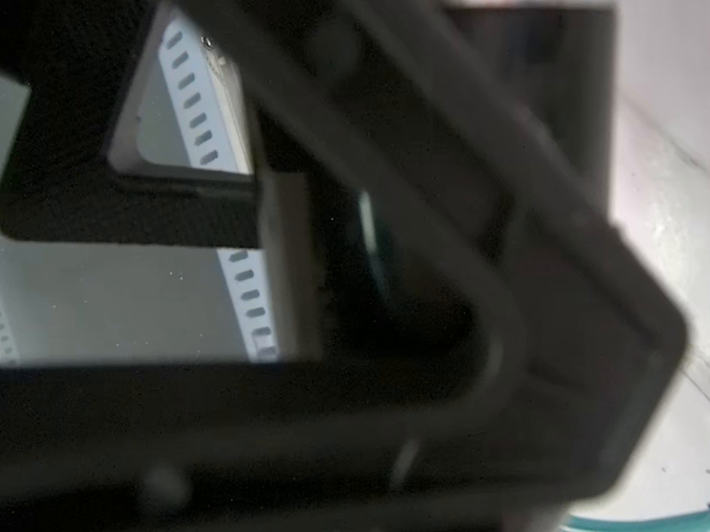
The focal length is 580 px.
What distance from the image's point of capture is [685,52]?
0.168 meters

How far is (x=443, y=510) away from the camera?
0.051 metres

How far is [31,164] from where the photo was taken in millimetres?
96

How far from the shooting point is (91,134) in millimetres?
95

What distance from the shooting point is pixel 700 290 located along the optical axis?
18.2cm

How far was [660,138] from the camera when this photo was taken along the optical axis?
179mm

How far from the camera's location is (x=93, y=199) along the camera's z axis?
0.097m
